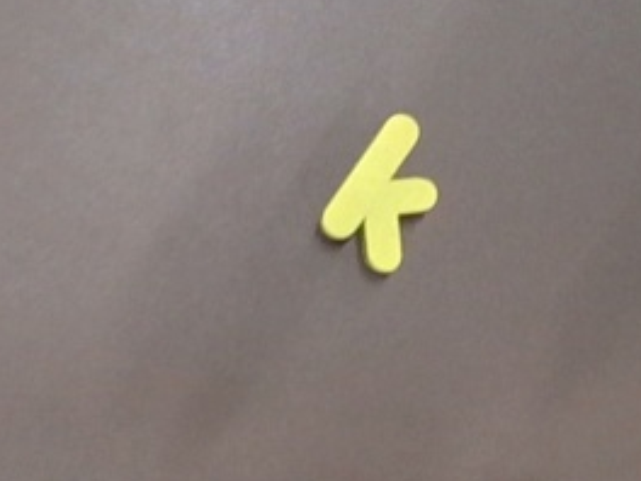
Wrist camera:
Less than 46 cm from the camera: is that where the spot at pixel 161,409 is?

Yes.

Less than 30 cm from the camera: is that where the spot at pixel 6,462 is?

Yes.

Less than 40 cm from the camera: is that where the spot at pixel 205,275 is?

Yes.

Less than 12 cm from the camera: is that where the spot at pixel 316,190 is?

No.

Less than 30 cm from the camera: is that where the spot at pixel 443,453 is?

Yes.

